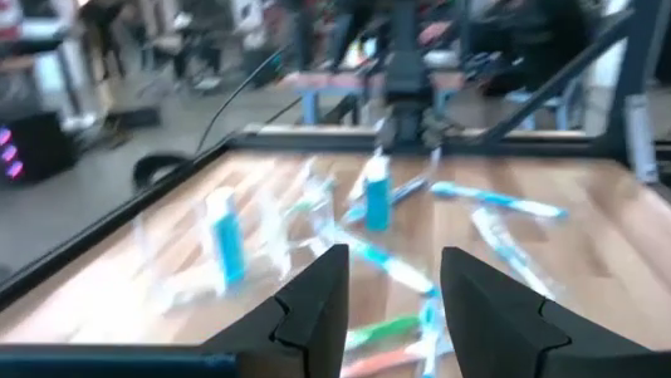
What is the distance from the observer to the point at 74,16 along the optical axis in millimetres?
4058

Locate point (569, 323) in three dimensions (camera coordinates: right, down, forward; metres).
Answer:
(0.038, 0.022, 0.062)

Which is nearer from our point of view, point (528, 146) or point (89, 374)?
point (89, 374)

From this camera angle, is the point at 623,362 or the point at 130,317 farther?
the point at 130,317

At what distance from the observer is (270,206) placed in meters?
0.59

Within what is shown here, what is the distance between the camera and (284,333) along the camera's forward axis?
0.06 metres

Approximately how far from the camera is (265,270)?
441 millimetres

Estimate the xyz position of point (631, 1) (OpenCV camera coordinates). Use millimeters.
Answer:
(451, -286, 597)

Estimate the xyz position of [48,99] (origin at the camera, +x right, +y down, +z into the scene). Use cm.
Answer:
(-261.3, -81.2, 384.4)

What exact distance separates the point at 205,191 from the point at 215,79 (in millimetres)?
4774

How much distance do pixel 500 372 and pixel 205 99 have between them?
558.3cm

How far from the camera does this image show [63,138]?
10.953ft

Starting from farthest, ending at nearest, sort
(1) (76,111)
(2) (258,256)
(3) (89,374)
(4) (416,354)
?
1. (1) (76,111)
2. (2) (258,256)
3. (4) (416,354)
4. (3) (89,374)

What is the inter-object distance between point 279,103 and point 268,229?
4.25 metres

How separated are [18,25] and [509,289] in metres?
4.64

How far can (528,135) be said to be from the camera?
75.2cm

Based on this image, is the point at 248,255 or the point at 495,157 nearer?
the point at 248,255

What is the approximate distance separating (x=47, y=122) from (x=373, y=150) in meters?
3.40

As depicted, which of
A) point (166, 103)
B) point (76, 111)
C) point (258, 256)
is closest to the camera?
point (258, 256)

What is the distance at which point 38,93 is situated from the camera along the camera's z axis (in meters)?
3.75

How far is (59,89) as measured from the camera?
391.9 cm

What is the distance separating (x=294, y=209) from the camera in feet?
1.89

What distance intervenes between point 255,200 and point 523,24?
150.7cm
